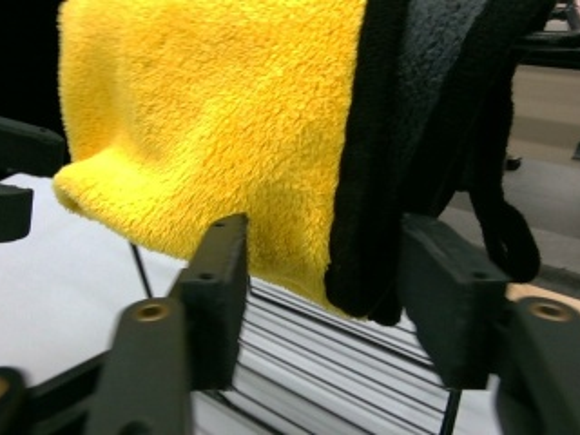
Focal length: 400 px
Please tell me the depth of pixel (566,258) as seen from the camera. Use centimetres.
133.3
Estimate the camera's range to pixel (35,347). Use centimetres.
34.3
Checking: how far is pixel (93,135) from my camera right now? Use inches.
6.8
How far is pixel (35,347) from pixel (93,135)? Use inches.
10.5
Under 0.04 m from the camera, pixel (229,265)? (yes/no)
no
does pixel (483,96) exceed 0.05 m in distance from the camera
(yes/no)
yes
